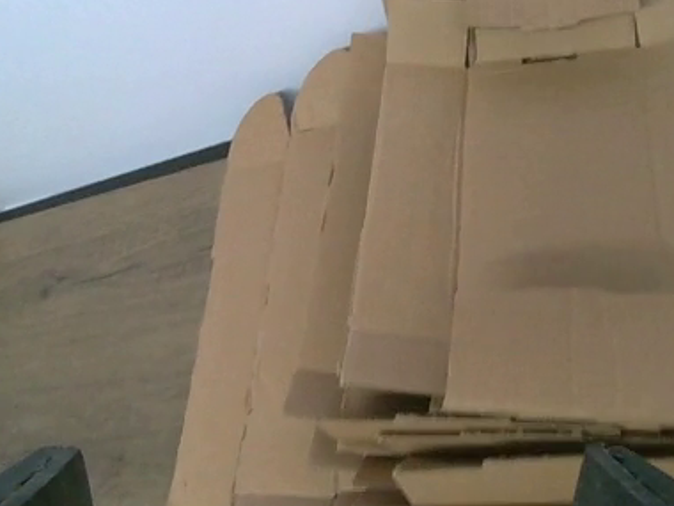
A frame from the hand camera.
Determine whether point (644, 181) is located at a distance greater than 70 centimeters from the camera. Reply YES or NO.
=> NO.
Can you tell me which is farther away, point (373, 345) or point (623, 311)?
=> point (373, 345)
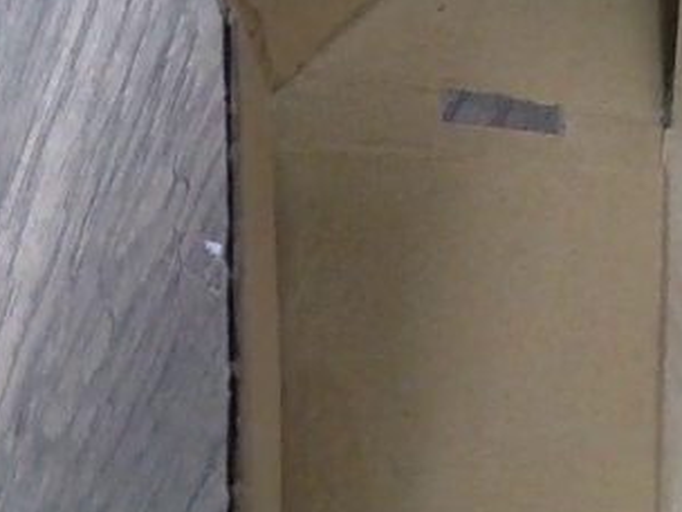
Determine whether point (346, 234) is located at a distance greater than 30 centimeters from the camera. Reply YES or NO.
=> NO.
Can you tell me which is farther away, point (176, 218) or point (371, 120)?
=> point (176, 218)
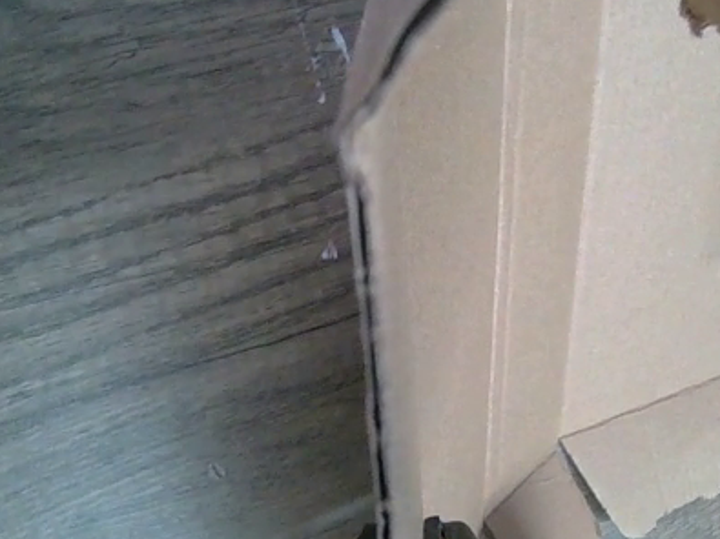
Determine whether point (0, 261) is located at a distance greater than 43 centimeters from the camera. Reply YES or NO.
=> NO.
